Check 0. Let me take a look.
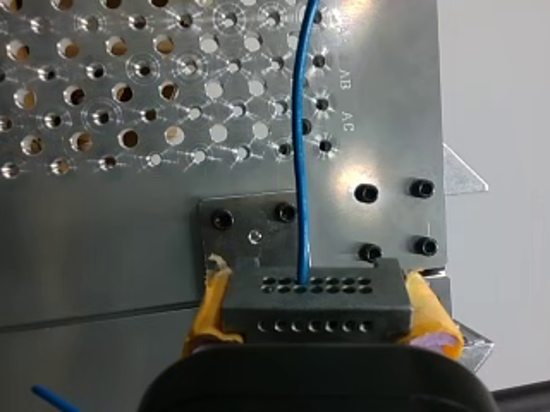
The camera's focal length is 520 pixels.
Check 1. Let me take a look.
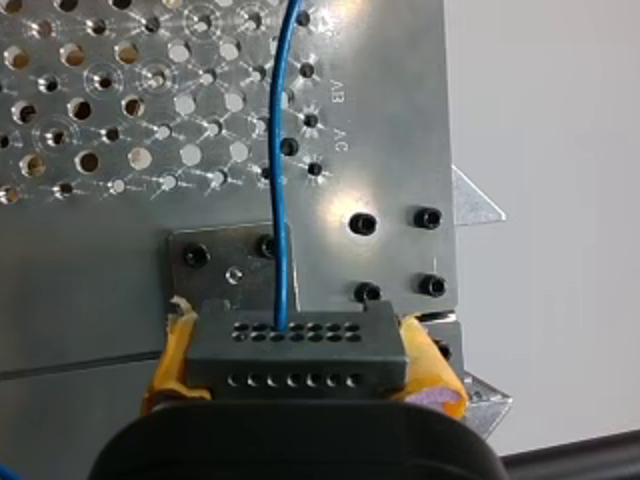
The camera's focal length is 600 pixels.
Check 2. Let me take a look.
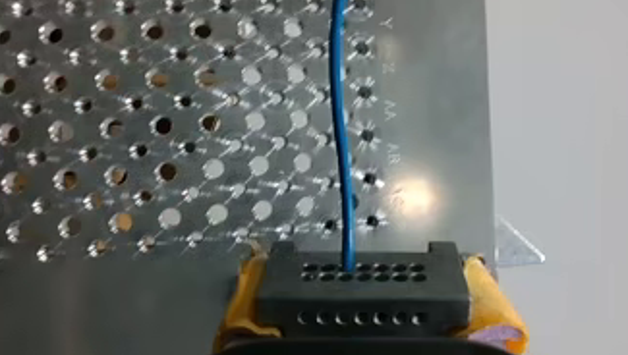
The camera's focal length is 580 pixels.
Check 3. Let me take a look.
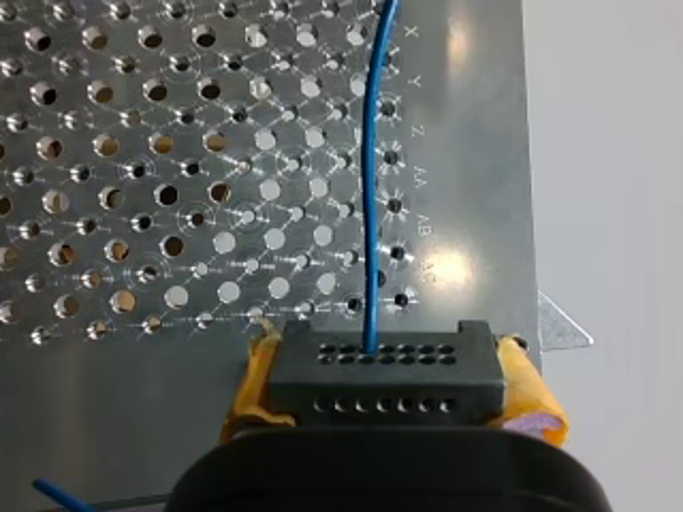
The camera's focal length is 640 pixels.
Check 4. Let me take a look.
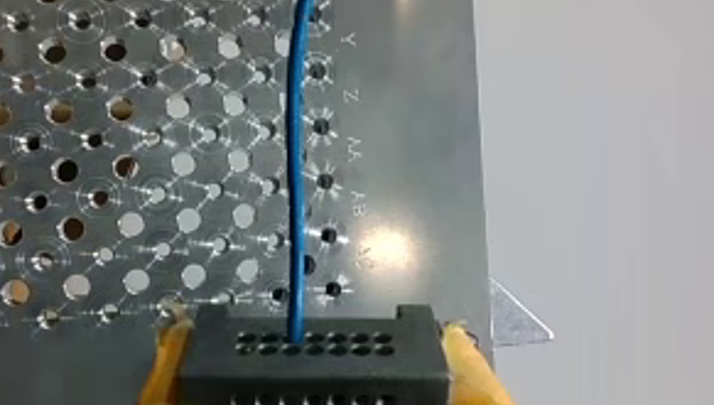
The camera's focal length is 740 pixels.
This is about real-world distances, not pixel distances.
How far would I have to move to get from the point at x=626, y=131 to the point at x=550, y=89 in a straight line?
3.9 centimetres
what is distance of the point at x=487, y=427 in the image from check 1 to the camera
29.7 centimetres
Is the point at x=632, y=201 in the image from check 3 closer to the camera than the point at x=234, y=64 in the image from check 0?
No
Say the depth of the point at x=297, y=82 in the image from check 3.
26.1 centimetres
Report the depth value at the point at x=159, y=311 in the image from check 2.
25.8 centimetres
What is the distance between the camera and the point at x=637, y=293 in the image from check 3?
30.9 centimetres
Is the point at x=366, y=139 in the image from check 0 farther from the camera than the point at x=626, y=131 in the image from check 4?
No
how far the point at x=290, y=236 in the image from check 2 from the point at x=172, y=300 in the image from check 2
5.8 centimetres
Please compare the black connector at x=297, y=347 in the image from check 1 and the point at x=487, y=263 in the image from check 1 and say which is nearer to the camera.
The black connector at x=297, y=347 in the image from check 1
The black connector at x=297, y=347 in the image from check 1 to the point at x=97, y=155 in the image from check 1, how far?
15.6 centimetres
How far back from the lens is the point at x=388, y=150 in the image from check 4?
27.7 centimetres
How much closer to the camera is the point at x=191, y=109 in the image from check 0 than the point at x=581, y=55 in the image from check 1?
6.2 centimetres
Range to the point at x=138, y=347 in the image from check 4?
25.2 centimetres
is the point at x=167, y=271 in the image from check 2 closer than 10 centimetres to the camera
No
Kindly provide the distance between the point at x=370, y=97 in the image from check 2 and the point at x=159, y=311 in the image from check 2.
13.4 centimetres
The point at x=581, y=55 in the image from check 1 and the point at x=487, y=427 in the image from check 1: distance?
18.6 centimetres
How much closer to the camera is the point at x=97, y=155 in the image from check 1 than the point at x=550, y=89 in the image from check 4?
8.6 centimetres
